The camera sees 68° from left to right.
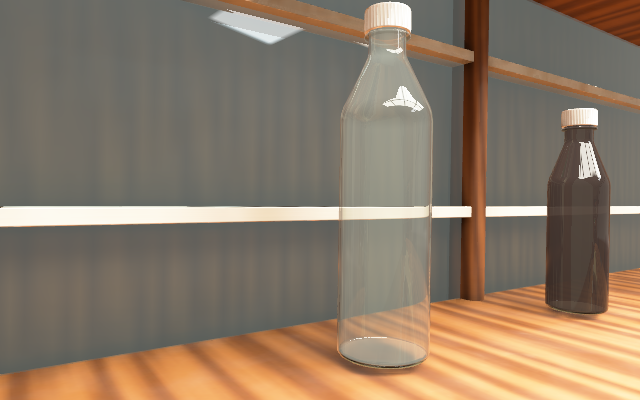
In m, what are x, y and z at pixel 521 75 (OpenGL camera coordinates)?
(0.250, 0.155, -0.588)

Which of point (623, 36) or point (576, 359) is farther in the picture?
point (623, 36)

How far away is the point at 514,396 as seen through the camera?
0.277m

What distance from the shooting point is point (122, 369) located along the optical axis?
31.0cm

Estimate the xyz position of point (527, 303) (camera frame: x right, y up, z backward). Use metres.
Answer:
(0.230, -0.115, -0.524)

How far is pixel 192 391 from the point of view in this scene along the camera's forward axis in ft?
0.910

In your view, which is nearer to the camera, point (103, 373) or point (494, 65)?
point (103, 373)

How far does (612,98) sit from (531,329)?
0.476m

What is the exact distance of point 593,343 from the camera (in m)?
0.381

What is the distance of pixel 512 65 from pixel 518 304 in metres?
0.283

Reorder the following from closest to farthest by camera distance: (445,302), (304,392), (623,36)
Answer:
(304,392) → (445,302) → (623,36)

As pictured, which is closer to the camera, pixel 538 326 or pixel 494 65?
pixel 538 326

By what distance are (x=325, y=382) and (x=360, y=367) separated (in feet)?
0.118

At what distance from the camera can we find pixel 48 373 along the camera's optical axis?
0.302 metres

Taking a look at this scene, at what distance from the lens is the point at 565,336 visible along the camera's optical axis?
1.310 feet

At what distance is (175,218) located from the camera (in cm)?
34.5

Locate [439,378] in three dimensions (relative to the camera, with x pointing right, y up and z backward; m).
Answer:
(0.076, -0.114, -0.303)

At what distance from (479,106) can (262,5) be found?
27.5 centimetres

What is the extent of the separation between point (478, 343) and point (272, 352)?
0.164m

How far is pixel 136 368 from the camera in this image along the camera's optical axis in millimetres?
313

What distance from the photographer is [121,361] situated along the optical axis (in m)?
0.325

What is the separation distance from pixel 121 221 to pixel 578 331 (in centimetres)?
38.7

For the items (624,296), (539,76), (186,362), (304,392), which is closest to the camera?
(304,392)
